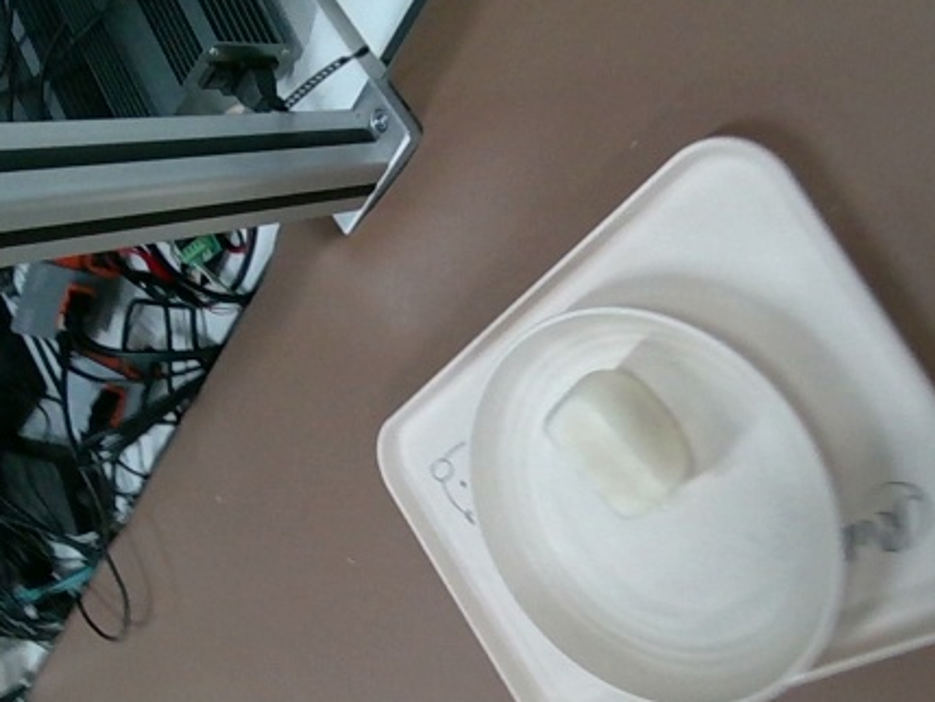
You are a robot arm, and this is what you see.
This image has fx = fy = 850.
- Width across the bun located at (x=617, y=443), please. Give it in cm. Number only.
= 7
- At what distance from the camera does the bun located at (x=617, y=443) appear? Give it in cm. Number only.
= 39
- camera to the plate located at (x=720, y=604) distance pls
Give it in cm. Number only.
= 40
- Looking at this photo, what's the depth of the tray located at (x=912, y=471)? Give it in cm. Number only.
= 33
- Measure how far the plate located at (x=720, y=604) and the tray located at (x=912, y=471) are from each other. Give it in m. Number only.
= 0.12
